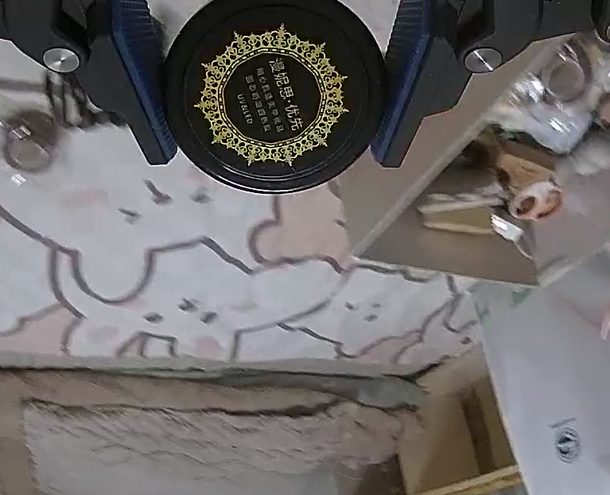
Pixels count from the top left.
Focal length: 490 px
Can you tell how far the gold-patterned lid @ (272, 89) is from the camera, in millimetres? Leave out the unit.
97
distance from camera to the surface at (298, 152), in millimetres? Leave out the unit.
105
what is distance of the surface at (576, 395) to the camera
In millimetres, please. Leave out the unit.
515
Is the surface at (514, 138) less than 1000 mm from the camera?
Yes.
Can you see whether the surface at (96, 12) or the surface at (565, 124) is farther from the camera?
surface at (565, 124)
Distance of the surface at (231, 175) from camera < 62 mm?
No.
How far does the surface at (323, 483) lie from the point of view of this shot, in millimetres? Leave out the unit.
1351
